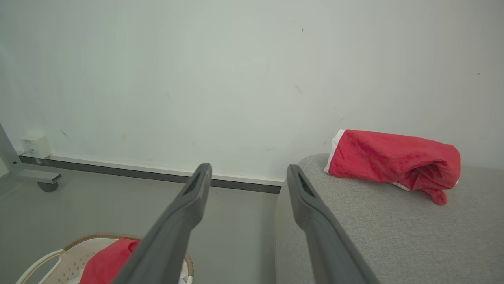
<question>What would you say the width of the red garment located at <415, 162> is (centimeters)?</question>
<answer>About 8.2 cm, judging by the image.</answer>
